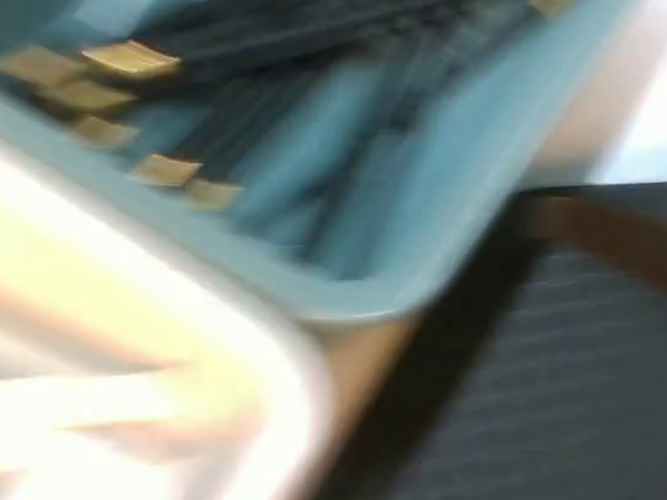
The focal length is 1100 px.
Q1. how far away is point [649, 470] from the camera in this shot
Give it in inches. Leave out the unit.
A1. 15.7

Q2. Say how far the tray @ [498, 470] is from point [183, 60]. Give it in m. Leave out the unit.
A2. 0.225

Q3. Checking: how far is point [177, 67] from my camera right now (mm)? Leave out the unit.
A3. 487

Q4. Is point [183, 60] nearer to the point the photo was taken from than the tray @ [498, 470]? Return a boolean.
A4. false

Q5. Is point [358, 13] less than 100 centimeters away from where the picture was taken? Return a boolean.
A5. true

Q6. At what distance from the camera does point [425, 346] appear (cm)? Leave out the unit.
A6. 42.4

